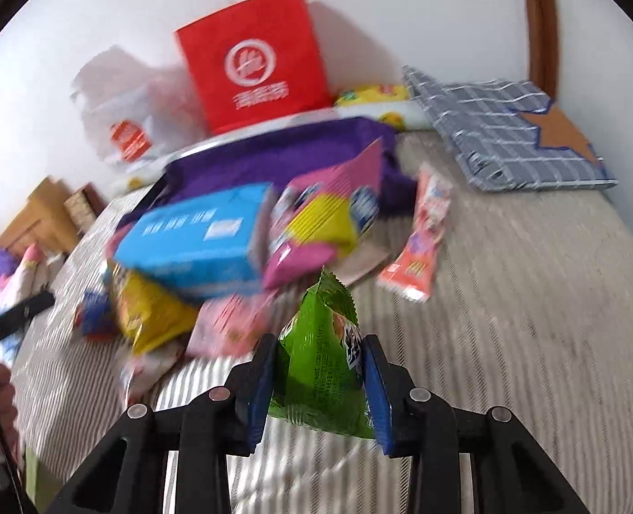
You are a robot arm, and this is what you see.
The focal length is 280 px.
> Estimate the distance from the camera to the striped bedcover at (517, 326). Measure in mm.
147
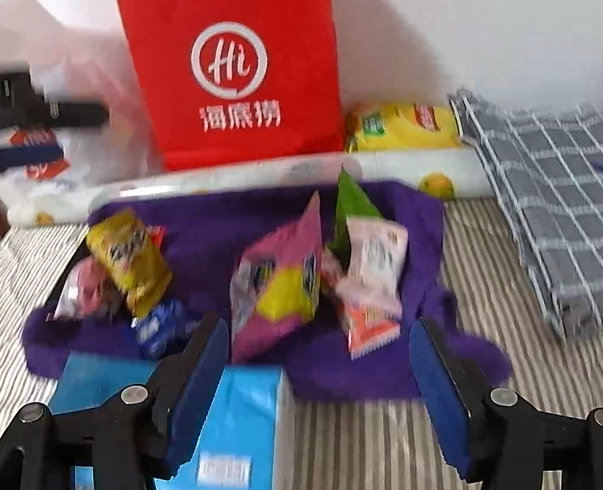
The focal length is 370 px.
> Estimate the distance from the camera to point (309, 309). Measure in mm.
244
